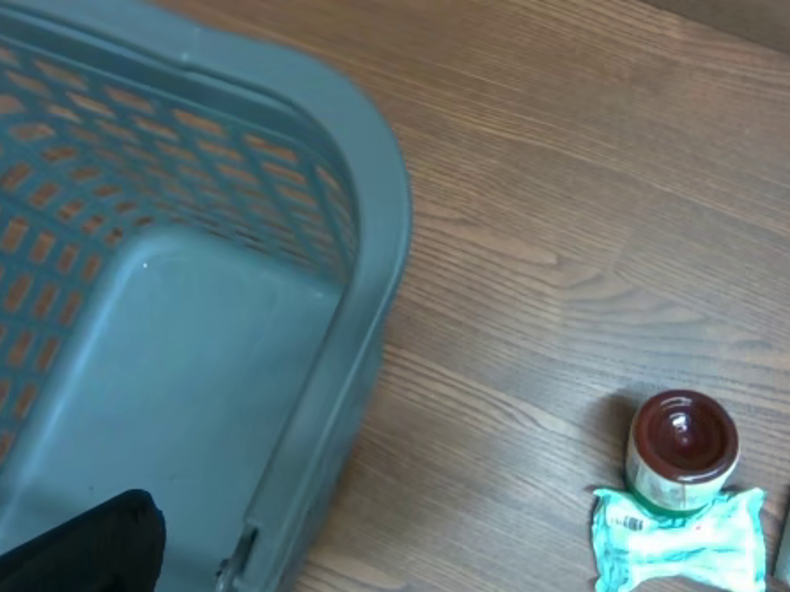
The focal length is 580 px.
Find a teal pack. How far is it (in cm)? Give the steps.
Position in the image: (704, 546)
Opposite edges: (594, 542), (764, 542)
Apparent size = 764 - 594 = 170 px
Actual size ≈ 11.9 cm
Distance from the camera = focal length * actual size / apparent size = 580 * 11.9 / 170 = 40.6 cm
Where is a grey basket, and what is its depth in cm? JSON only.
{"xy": [153, 202], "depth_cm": 41.3}
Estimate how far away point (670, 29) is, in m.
0.516
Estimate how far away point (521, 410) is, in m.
0.458
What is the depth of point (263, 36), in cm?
52.4
